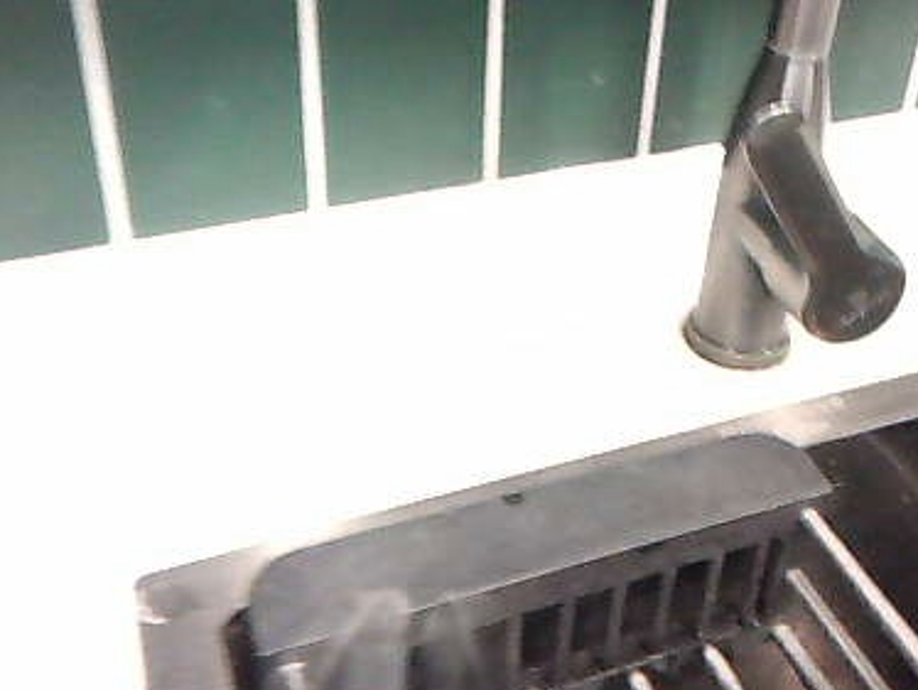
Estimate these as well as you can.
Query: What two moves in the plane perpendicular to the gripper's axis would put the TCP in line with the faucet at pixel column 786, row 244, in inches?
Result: 4.0 inches to the right; 5.3 inches down
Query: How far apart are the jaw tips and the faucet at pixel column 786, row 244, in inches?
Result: Approx. 13.1 inches
